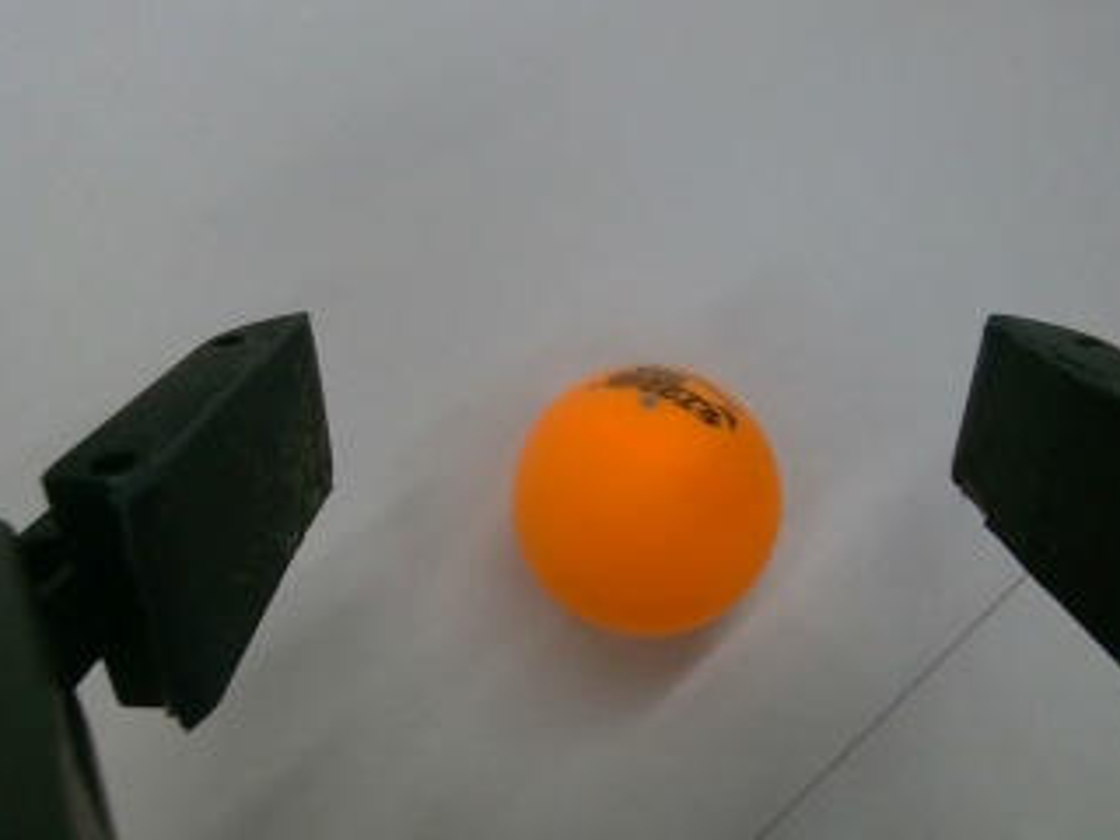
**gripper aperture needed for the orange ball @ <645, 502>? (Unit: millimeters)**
38 mm

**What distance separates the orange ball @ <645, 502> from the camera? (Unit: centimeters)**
9.7 cm

